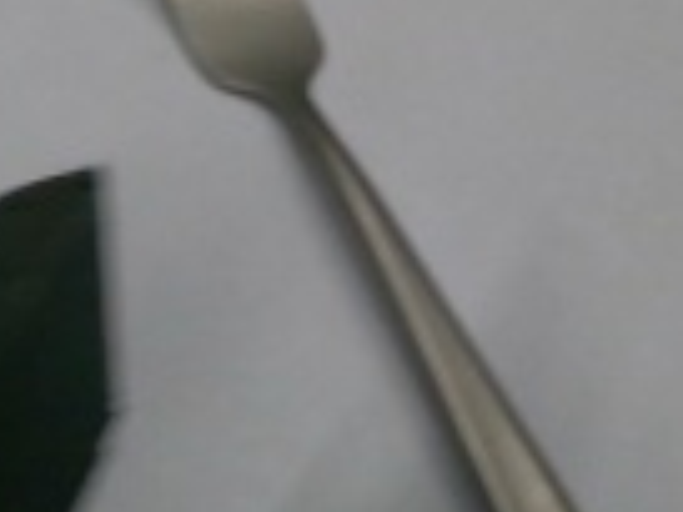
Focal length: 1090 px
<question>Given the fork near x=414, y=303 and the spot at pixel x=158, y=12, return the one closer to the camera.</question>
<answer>The fork near x=414, y=303</answer>
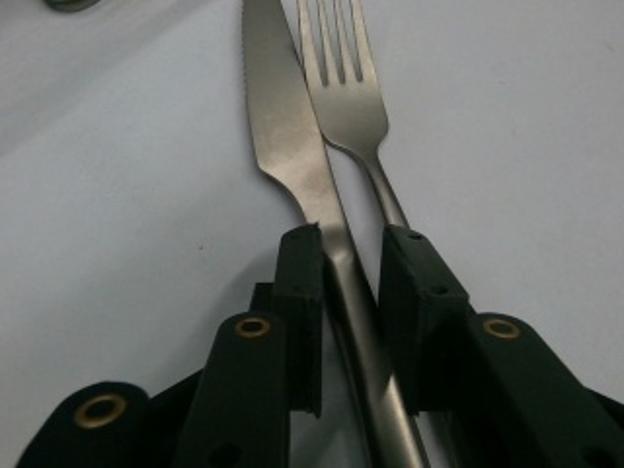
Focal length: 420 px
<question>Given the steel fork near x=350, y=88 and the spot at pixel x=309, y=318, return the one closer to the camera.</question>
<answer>The spot at pixel x=309, y=318</answer>
